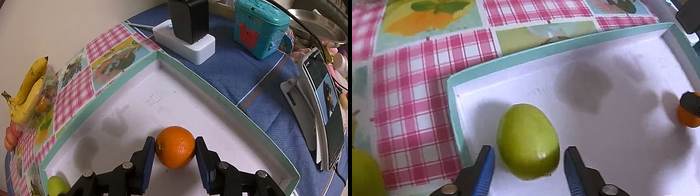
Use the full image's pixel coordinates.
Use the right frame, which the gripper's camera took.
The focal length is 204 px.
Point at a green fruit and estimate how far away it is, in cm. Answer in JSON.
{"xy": [528, 140], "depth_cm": 10.4}
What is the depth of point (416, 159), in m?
0.14
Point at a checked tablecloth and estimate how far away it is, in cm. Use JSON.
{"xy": [417, 75], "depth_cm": 15.9}
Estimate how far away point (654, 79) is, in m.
0.20
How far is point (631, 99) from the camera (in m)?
0.18
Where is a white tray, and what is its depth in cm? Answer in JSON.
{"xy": [623, 162], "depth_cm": 15.7}
